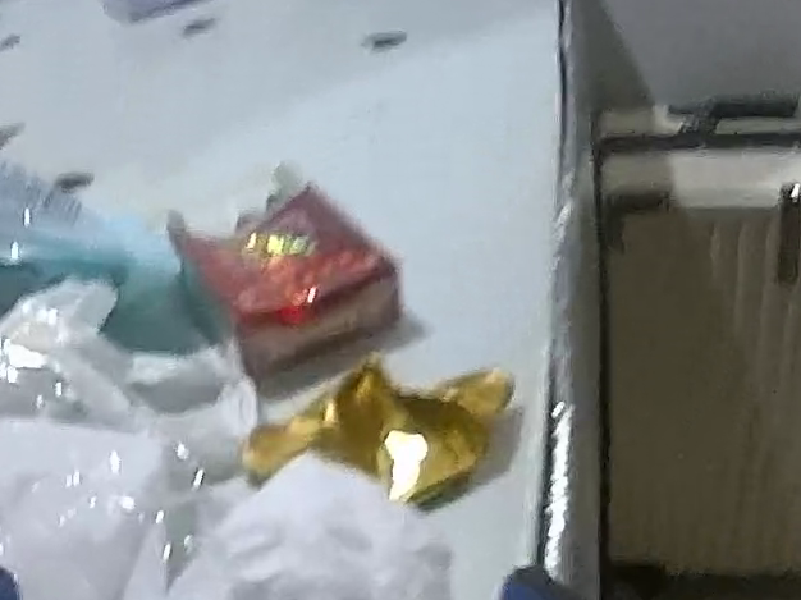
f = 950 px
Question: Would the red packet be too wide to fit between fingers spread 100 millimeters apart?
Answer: no

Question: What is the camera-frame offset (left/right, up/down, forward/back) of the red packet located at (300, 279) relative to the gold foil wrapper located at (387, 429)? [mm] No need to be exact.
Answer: left: 20 millimeters, then up: 42 millimeters, then forward: 56 millimeters

